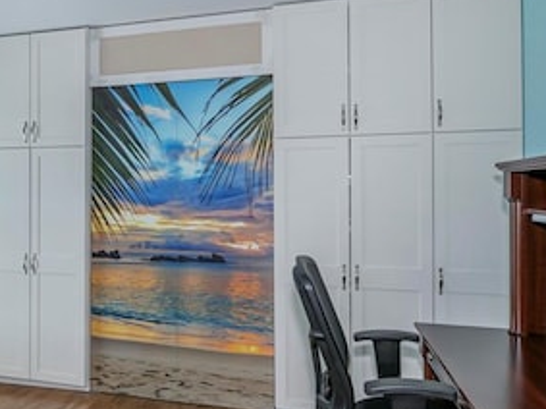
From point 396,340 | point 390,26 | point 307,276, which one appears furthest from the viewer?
point 390,26

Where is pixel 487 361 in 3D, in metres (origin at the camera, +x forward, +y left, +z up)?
(2.03, -0.75, -0.58)

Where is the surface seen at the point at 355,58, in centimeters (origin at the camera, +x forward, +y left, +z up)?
(317, -45, 87)

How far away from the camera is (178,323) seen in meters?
3.34

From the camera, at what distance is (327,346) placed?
1799 mm

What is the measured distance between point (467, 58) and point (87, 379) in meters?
3.16

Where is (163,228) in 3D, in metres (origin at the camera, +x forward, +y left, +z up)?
(3.33, 0.78, -0.17)

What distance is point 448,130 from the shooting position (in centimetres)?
314

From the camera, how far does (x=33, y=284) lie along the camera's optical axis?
10.9ft

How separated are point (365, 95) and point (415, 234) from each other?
0.87 m

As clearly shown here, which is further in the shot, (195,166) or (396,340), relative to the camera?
(195,166)

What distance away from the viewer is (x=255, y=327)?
3263 mm

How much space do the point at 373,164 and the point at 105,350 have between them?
220 centimetres

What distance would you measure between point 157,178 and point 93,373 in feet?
4.86

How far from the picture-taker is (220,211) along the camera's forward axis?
3284 millimetres

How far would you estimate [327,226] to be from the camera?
318 cm

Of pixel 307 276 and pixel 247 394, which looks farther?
pixel 247 394

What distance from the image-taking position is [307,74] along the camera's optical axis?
3204mm

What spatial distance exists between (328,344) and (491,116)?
192 centimetres

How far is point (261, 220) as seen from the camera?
3.26 metres

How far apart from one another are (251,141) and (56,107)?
1.42 m

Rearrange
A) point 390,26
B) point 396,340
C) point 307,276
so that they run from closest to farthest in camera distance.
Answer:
point 307,276, point 396,340, point 390,26

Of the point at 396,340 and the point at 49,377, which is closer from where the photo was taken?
the point at 396,340
